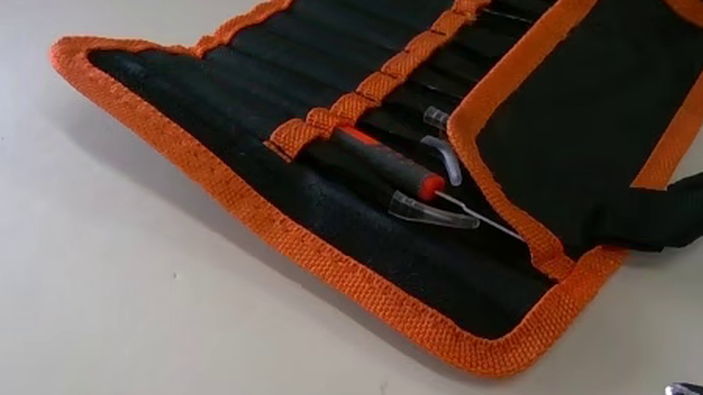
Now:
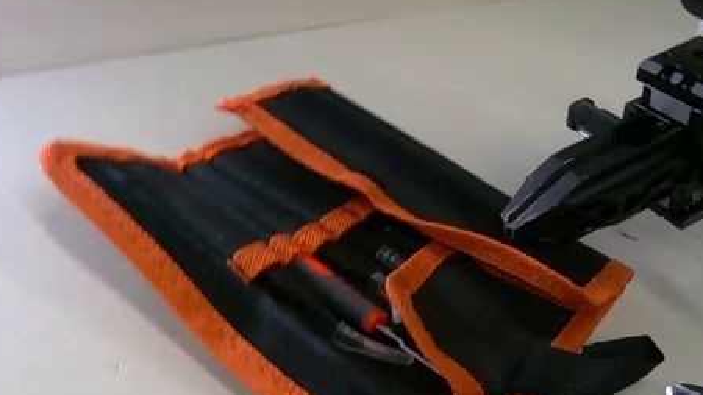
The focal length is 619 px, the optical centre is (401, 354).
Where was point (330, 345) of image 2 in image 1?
[388, 217]
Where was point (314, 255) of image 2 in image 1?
[356, 125]
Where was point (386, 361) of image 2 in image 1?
[451, 227]
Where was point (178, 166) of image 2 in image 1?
[197, 52]
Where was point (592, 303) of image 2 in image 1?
[674, 133]
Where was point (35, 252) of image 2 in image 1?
[69, 166]
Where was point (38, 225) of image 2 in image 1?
[67, 139]
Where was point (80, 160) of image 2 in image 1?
[91, 54]
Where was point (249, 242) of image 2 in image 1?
[284, 120]
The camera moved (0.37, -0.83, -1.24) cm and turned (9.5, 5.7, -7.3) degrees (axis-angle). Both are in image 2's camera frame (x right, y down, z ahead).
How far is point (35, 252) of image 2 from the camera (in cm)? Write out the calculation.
Same point in image 1: (69, 166)
Lens distortion: small
With the camera's turn undone = (69, 166) rotated by (-9.5, -5.7, 7.3) degrees = (23, 221)
Parallax in y = 221 - 252 = -31 px
Pixels from centre = 221 - 354 = -133 px
Depth = (focal length · move down - pixels from centre · move ahead) / parallax = (619 · (-0.83) - (-133) · (-1.24)) / (-31) = (-513.77 - 164.92) / (-31) = -678.69 / (-31) = 21.9 cm
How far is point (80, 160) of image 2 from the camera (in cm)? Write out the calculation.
Same point in image 1: (91, 54)
Lens distortion: small
With the camera's turn undone = (91, 54) rotated by (-9.5, -5.7, 7.3) degrees = (70, 121)
Parallax in y = 121 - 160 = -39 px
Pixels from centre = 121 - 354 = -233 px
Depth = (focal length · move down - pixels from centre · move ahead) / parallax = (619 · (-0.83) - (-233) · (-1.24)) / (-39) = (-513.77 - 288.92) / (-39) = -802.69 / (-39) = 20.6 cm
